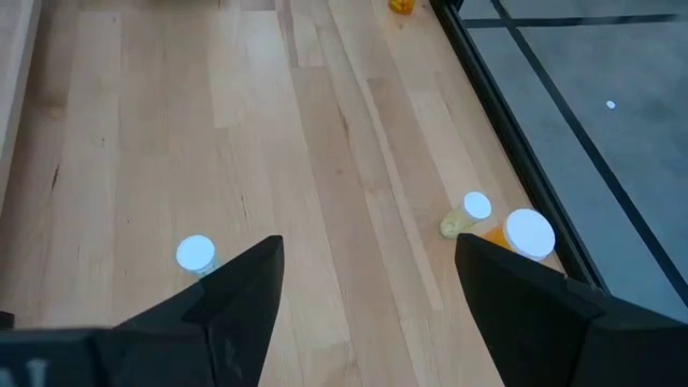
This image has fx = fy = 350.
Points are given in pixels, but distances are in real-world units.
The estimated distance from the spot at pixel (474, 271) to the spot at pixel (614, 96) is 2.404 meters.
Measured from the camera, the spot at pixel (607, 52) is 2.094 meters away.
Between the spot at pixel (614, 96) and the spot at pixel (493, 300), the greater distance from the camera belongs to the spot at pixel (614, 96).
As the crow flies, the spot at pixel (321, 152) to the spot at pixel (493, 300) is 0.311 meters.
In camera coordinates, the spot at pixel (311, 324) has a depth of 0.303 meters.
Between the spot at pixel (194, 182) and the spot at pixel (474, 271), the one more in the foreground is the spot at pixel (474, 271).
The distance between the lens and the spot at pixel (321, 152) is 0.385 meters.
